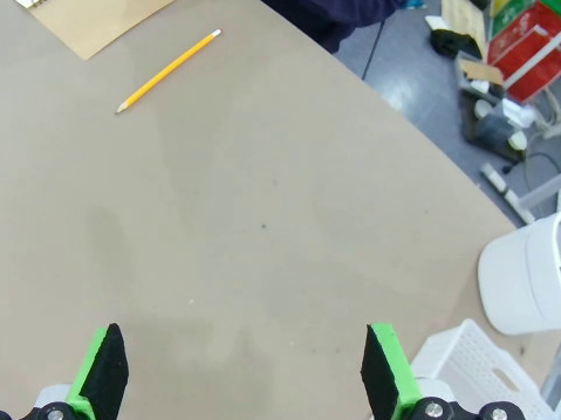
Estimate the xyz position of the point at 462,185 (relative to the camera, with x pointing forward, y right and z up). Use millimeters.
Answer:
(545, 248, 34)

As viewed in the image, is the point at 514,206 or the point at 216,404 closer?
the point at 216,404

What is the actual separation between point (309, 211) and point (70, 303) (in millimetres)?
271

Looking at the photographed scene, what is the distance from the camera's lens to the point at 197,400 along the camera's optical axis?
0.377m

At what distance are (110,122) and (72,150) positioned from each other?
5.4 cm

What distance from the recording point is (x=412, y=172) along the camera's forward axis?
527 millimetres

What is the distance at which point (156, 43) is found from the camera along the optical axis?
490 mm

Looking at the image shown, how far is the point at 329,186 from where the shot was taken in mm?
488

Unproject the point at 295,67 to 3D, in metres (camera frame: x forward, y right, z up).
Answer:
(0.531, 0.021, 0.185)

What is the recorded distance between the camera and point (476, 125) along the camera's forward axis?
178.3 centimetres

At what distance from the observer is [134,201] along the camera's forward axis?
1.386 ft

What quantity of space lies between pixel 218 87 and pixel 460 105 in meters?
1.656

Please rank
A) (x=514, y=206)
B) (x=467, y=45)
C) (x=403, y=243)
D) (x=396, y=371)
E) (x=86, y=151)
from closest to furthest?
1. (x=396, y=371)
2. (x=86, y=151)
3. (x=403, y=243)
4. (x=514, y=206)
5. (x=467, y=45)

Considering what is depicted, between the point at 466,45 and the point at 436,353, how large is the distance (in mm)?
1933

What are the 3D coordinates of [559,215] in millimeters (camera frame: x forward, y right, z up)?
(407, 314, -6)

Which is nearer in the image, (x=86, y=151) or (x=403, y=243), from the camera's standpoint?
(x=86, y=151)

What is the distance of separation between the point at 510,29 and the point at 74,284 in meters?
2.190

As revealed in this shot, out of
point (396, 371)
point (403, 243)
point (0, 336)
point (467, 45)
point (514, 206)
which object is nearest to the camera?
point (396, 371)

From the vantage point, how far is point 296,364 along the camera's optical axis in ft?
1.359

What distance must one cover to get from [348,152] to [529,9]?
184.4 cm

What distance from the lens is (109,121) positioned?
0.443 metres

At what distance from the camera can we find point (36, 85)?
432 mm

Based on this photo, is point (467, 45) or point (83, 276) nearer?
point (83, 276)
